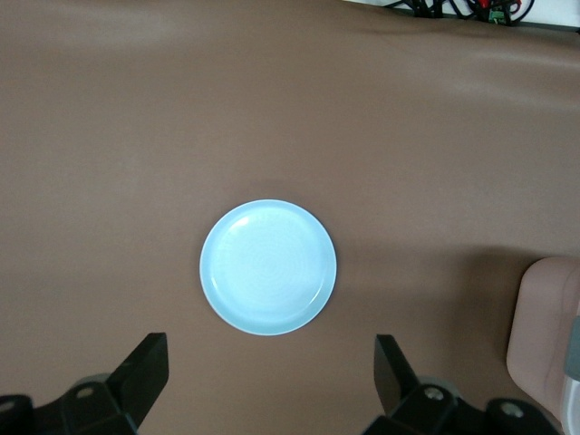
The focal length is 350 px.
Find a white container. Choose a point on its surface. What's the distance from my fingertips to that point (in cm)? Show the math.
Where the fingertips would meet: at (270, 354), depth: about 16.4 cm
White container: at (542, 351), depth: about 42.9 cm
Forward = object depth - fingertip depth = 42.9 - 16.4 = 26.5 cm
Right of the fingertips: about 31.8 cm
Down from the fingertips: about 9.8 cm
Distance = sqrt(forward^2 + right^2 + down^2) = sqrt(26.5^2 + 31.8^2 + 9.8^2) = 42.5 cm
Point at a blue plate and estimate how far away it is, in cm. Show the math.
Position in the image: (268, 257)
Edge pixels: (200, 267), (335, 267)
Apparent span = 335 - 200 = 135 px
Actual span: about 18.4 cm
Distance from the camera = focal length * actual span / apparent span = 350 * 18.4 / 135 = 47.7 cm
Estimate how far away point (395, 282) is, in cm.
50.7
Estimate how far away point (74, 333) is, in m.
0.485
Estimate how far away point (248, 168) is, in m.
0.498
